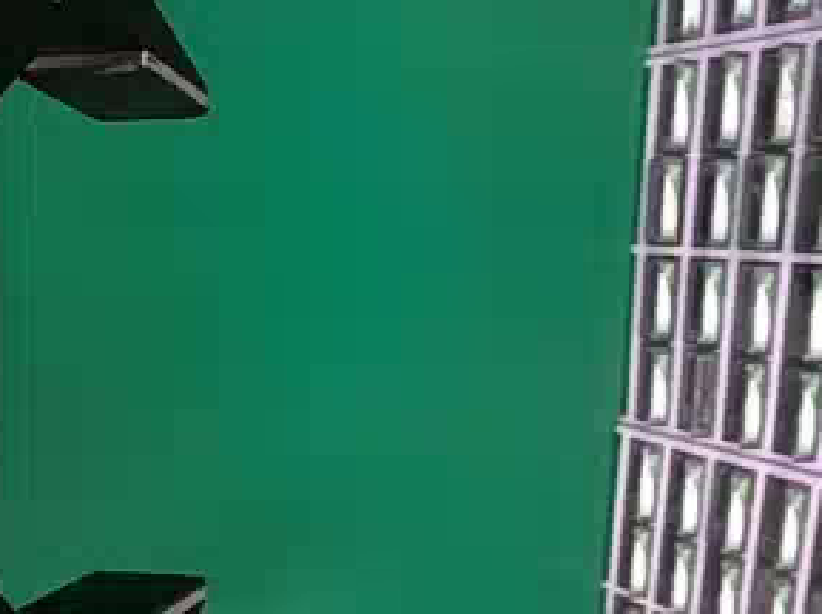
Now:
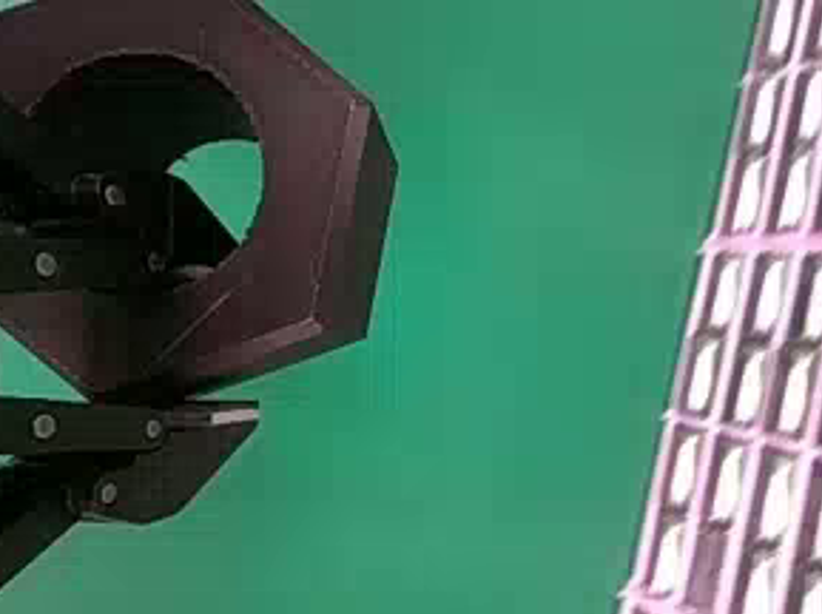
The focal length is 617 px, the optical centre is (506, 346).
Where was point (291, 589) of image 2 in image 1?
[309, 504]
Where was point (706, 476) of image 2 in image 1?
[686, 303]
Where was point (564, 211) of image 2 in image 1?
[508, 37]
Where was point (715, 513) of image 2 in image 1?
[701, 333]
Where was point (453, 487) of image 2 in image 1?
[447, 365]
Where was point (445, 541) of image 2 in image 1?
[449, 420]
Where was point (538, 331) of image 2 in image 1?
[502, 181]
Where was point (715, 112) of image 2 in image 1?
out of view
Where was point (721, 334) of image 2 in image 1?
[683, 152]
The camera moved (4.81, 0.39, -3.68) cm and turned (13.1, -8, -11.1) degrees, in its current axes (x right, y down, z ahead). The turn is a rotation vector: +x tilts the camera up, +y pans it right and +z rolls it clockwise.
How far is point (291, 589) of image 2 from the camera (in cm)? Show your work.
Same point in image 1: (309, 504)
Lens distortion: small
With the camera's turn undone = (309, 504) rotated by (-13.1, 8, 11.1) degrees = (347, 620)
Shift in x = 347 - 291 = 56 px
Pixels from centre = 347 - 506 = -159 px
Depth = (focal length * move right - pixels from centre * move ahead) / shift = (617 * 4.81 - (-159) * (-3.68)) / 56 = (2967.77 - 585.12) / 56 = 2382.65 / 56 = 42.5 cm
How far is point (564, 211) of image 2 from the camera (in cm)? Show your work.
Same point in image 1: (508, 37)
Lens distortion: small
With the camera's turn undone = (508, 37) rotated by (-13.1, 8, 11.1) degrees = (634, 208)
Shift in x = 634 - 564 = 70 px
Pixels from centre = 634 - 506 = 128 px
Depth = (focal length * move right - pixels from centre * move ahead) / shift = (617 * 4.81 - 128 * (-3.68)) / 70 = (2967.77 - (-471.04)) / 70 = 3438.81 / 70 = 49.1 cm
